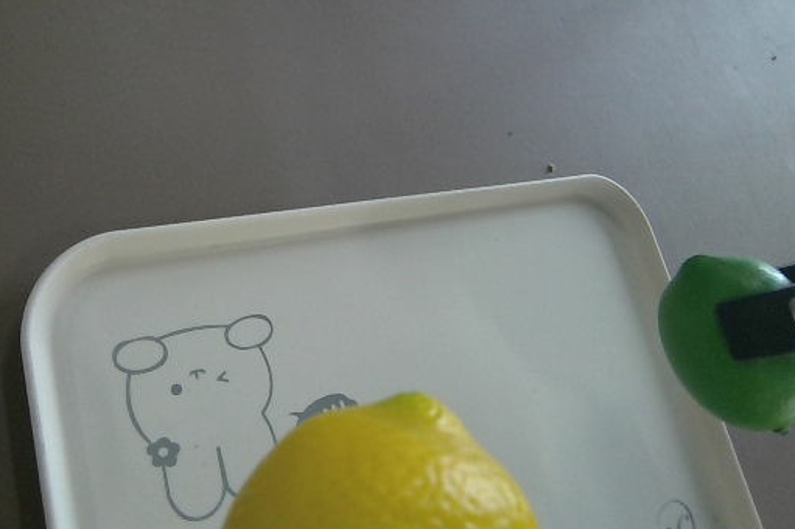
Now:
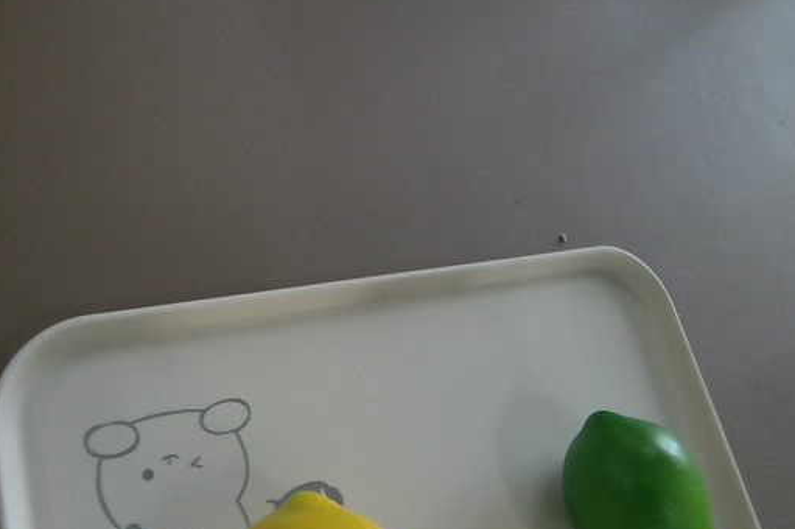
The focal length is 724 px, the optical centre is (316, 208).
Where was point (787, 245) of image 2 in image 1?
[744, 180]
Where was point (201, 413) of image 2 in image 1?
[225, 328]
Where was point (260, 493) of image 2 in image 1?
[284, 406]
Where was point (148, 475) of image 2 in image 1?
[176, 389]
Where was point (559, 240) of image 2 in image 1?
[548, 169]
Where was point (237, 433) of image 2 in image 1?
[260, 348]
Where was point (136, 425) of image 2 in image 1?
[163, 340]
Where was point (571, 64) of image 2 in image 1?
[553, 3]
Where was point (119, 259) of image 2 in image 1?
[136, 177]
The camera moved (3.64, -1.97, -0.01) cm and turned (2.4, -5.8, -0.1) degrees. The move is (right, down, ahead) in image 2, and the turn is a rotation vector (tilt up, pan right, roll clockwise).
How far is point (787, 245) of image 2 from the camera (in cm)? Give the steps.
Same point in image 1: (744, 180)
Lens distortion: small
Without the rotation = (744, 180) rotated by (-2.4, 5.8, 0.1) degrees = (849, 210)
Parallax in x = 849 - 787 = 62 px
Pixels from centre = 849 - 316 = 533 px
Depth = (focal length · move right - pixels from centre · move ahead) / parallax = (724 · 3.64 - 533 · (-0.01)) / 62 = (2635.36 - (-5.33)) / 62 = 2640.69 / 62 = 42.6 cm
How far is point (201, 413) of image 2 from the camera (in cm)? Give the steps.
Same point in image 1: (225, 328)
Lens distortion: small
Without the rotation = (225, 328) rotated by (-2.4, 5.8, 0.1) degrees = (298, 358)
Parallax in x = 298 - 201 = 97 px
Pixels from centre = 298 - 316 = -18 px
Depth = (focal length · move right - pixels from centre · move ahead) / parallax = (724 · 3.64 - (-18) · (-0.01)) / 97 = (2635.36 - 0.18) / 97 = 2635.18 / 97 = 27.2 cm
